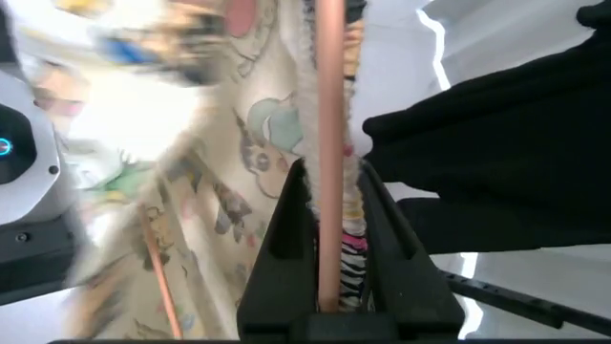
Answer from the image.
How much further from the lens than the spot at pixel 550,183 is the spot at pixel 557,21 (mm)? Answer in a sentence.
Answer: The spot at pixel 557,21 is 599mm farther back.
How much further from the lens than the spot at pixel 448,192 is the spot at pixel 551,263 (mm)? Answer in a sentence.
Answer: The spot at pixel 551,263 is 535mm farther back.
How much further from the lens than the spot at pixel 65,203 is the spot at pixel 449,232 (mm)? Answer in a sentence.
Answer: The spot at pixel 449,232 is 94mm farther back.
Is the camera more than 200mm away from the spot at pixel 557,197? (Y/N)
Answer: Y.
Measure the spot at pixel 65,203 to the spot at pixel 557,197, straight line. Give it in mm. Tell me briefly.
Answer: Just about 477mm.
